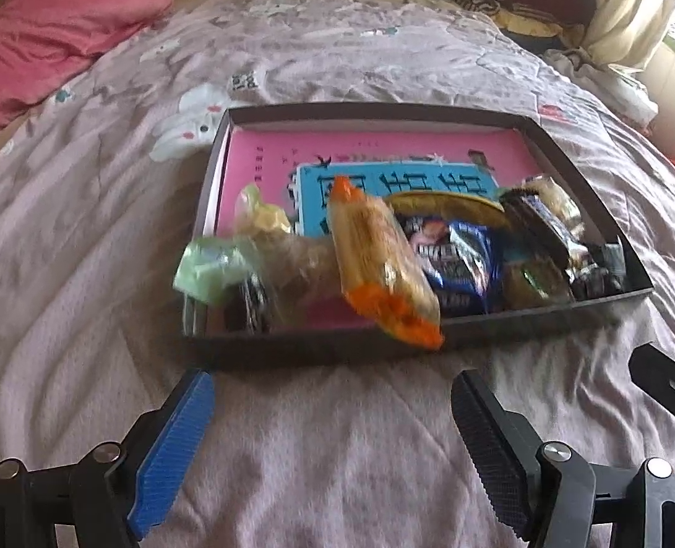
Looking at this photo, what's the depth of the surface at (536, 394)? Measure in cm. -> The surface at (536, 394) sits about 19.2 cm away.
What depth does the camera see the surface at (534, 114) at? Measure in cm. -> Approximately 42.7 cm.
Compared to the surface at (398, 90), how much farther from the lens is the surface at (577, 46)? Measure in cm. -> 82.2 cm.
